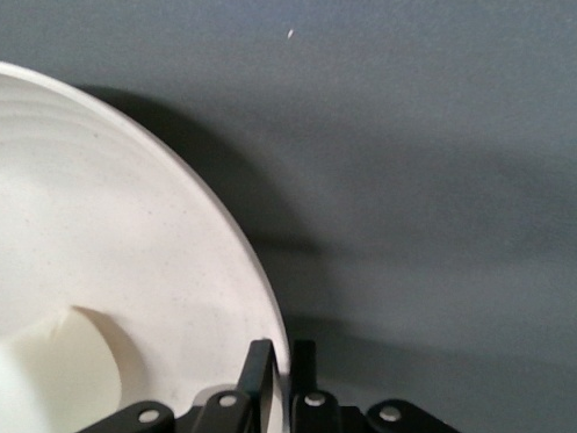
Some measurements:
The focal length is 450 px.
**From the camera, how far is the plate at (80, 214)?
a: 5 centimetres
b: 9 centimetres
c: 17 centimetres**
c

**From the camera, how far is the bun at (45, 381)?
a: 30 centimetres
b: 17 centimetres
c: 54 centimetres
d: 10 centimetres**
b

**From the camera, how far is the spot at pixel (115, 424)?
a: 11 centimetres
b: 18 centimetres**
a

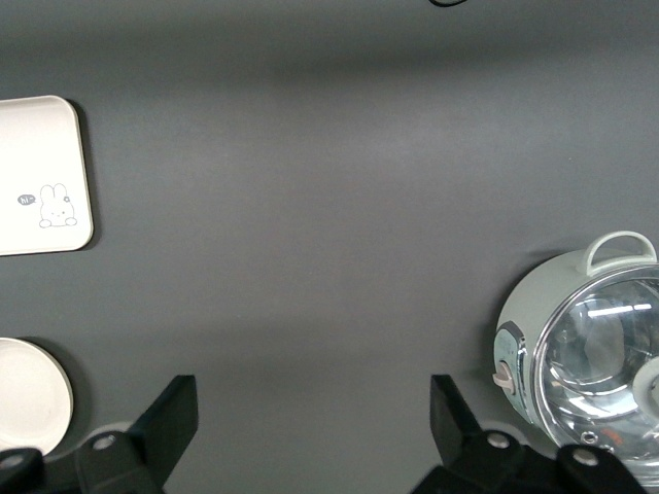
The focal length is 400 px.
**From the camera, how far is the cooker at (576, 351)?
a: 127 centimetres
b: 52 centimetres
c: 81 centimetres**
b

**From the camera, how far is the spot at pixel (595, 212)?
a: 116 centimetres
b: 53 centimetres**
b

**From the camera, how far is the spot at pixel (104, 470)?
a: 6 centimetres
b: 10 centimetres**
b

